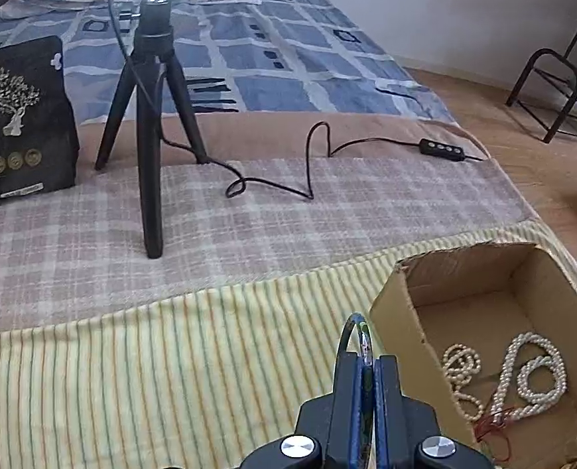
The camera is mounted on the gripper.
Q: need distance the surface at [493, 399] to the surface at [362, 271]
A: About 15.6cm.
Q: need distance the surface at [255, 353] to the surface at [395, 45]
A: About 173.6cm.
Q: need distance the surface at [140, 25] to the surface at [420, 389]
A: About 32.8cm.
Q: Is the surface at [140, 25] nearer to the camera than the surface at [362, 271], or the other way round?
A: The surface at [140, 25].
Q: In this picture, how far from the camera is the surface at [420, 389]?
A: About 24.4cm.
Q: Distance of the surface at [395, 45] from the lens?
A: About 165.8cm.
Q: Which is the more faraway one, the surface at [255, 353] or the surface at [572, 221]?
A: The surface at [572, 221].
